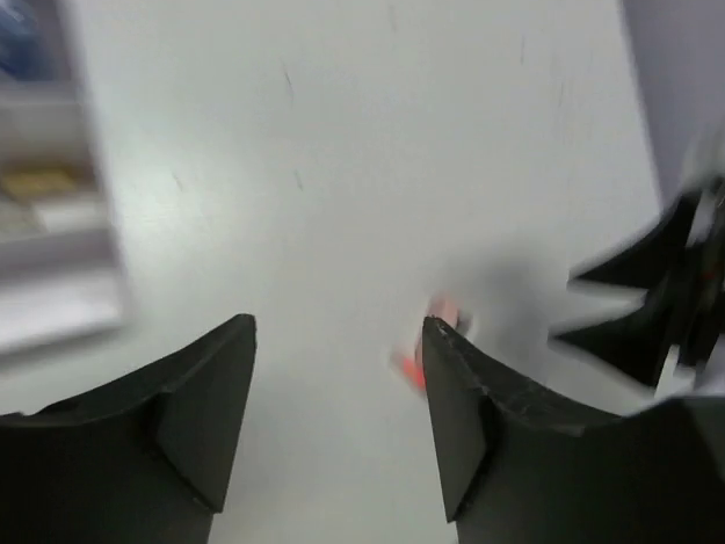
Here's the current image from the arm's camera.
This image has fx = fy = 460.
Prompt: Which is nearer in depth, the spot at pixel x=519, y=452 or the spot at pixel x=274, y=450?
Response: spot at pixel x=519, y=452

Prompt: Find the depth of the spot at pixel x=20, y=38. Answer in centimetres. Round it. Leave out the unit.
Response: 17

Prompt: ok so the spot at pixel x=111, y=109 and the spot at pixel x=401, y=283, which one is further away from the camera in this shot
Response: spot at pixel x=401, y=283

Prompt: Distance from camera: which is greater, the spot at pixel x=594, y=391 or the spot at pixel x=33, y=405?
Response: spot at pixel x=594, y=391

